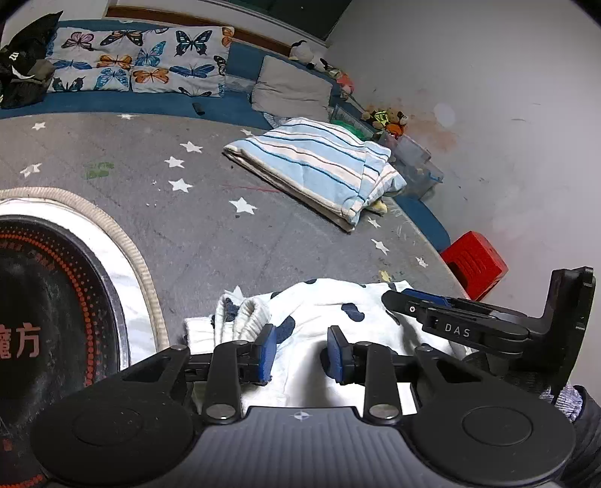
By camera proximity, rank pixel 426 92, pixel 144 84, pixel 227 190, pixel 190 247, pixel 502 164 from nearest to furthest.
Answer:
pixel 190 247 → pixel 227 190 → pixel 144 84 → pixel 502 164 → pixel 426 92

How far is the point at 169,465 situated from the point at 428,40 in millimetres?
2447

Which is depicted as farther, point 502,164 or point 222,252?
point 502,164

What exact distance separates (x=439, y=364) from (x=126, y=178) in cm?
29.3

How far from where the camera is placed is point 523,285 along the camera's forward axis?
48.98 inches

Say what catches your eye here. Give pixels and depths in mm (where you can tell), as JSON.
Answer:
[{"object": "red stool", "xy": [475, 262], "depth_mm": 1193}, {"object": "round black cooktop", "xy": [49, 311]}]

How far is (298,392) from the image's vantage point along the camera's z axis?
13.6 centimetres

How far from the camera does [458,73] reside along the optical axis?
53.75 inches

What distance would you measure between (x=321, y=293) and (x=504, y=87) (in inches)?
76.42

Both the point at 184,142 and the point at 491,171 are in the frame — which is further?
the point at 491,171

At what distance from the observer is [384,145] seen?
5.314 feet

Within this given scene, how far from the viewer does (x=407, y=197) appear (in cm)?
160.8

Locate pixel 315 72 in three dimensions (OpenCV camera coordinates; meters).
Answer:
(0.096, -1.474, 1.791)

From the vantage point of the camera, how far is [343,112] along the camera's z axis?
6.236ft

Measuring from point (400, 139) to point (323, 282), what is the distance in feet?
5.479

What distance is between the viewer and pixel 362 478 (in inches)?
1.47

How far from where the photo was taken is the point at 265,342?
0.383ft

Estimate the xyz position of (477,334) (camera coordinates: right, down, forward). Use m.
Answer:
(0.125, 0.051, 0.167)
